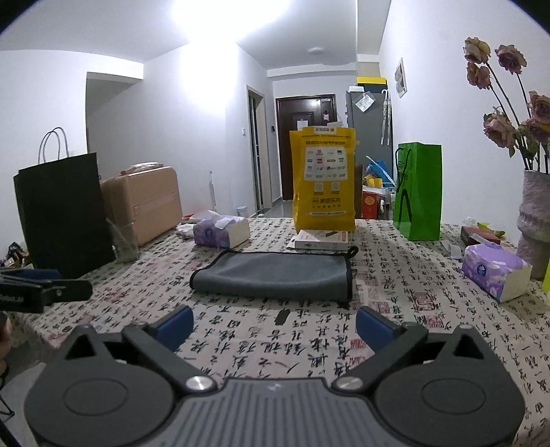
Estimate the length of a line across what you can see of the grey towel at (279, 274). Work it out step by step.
True span ≈ 28.3 cm
Edge pixels: (192, 274), (351, 274)
Apparent span = 351 - 192 = 159 px
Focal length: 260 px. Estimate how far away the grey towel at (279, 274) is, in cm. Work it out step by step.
Distance = focal length · true span / apparent span = 260 · 28.3 / 159 = 46.3 cm
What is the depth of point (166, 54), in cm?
255.3
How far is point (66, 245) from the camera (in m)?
0.493
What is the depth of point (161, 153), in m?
3.072
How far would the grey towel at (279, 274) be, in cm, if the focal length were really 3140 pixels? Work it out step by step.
Distance = focal length · true span / apparent span = 3140 · 28.3 / 159 = 558.9 cm
